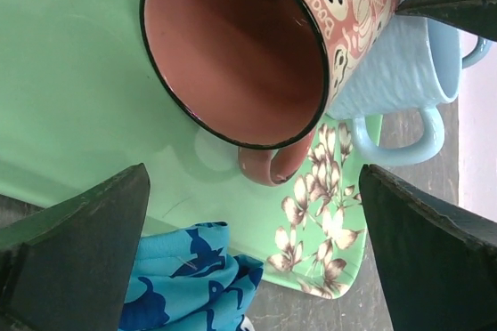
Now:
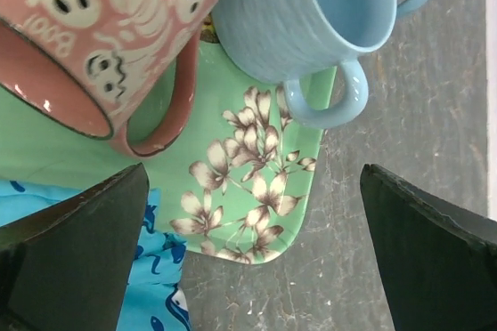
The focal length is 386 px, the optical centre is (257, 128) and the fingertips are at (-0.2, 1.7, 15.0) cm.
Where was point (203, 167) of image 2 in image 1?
[291, 202]
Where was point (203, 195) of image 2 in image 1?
[290, 230]
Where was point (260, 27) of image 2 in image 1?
[362, 71]
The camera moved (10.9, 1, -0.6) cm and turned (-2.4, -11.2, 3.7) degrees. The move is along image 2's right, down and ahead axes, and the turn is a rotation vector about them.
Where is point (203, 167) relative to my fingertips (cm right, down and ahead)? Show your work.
Match in image 1: (291, 202)
Lens distortion: small
Corrected for the turn = (291, 202) rotated by (2.4, 11.2, -3.7) degrees = (373, 183)
Shift in x = 373 - 203 = 170 px
Pixels from centre = 373 - 257 = 116 px
Depth = (focal length · move right - pixels from centre · move ahead) / shift = (386 · 10.9 - 116 · (-0.6)) / 170 = (4207.4 - (-69.6)) / 170 = 4277 / 170 = 25.2 cm
Right of the camera = (x - centre x) · depth / focal length = (203 - 257) · 25.2 / 386 = -3.5 cm
Down from the camera = (y - centre y) · depth / focal length = (167 - 128) · 25.2 / 386 = 2.5 cm
Offset = (right, down, depth) - fingertips = (-3.5, 2.5, 25.2) - (-0.2, 1.7, 15.0) = (-3.3, 0.8, 10.2) cm
Is that point where the fingertips would close? no
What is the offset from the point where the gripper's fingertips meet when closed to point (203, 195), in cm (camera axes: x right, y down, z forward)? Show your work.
Match in image 1: (290, 230)
Lens distortion: small
Corrected for the turn = (290, 230) rotated by (2.4, 11.2, -3.7) degrees = (374, 212)
Shift in x = 374 - 203 = 171 px
Pixels from centre = 374 - 257 = 117 px
Depth = (focal length · move right - pixels from centre · move ahead) / shift = (386 · 10.9 - 117 · (-0.6)) / 171 = (4207.4 - (-70.2)) / 171 = 4277.6 / 171 = 25.0 cm
Right of the camera = (x - centre x) · depth / focal length = (203 - 257) · 25.0 / 386 = -3.5 cm
Down from the camera = (y - centre y) · depth / focal length = (195 - 128) · 25.0 / 386 = 4.3 cm
Offset = (right, down, depth) - fingertips = (-3.5, 4.3, 25.0) - (-0.2, 1.7, 15.0) = (-3.3, 2.6, 10.0) cm
Is that point where the fingertips would close? no
